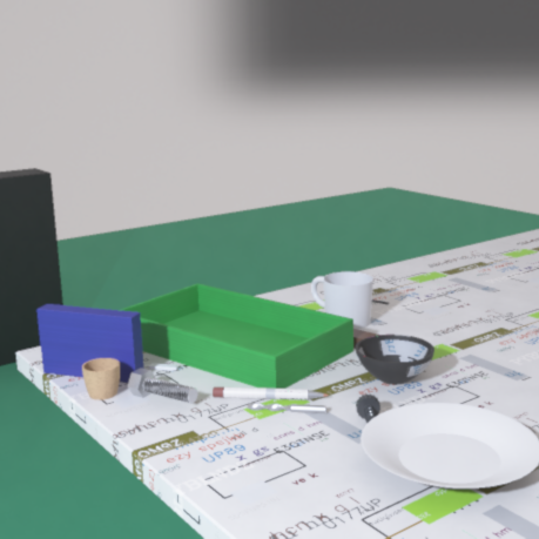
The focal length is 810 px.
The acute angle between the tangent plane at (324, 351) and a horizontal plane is 90 degrees.
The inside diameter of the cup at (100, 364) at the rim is 42 millimetres.
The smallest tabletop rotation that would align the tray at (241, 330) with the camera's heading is 50 degrees.
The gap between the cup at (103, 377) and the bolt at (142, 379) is 14 millimetres.
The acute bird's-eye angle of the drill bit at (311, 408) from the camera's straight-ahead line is 80 degrees.
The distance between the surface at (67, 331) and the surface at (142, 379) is 138 millimetres.
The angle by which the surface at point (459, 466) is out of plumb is 90 degrees.
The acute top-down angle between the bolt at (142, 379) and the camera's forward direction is 57 degrees.
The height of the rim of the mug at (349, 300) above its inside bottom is 69 millimetres.
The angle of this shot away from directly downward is 74 degrees.
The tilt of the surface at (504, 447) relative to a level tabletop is 24 degrees.
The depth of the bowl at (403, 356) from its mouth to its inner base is 37 millimetres.
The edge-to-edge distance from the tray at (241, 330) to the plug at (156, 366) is 15 millimetres.
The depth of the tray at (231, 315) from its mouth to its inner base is 45 millimetres.
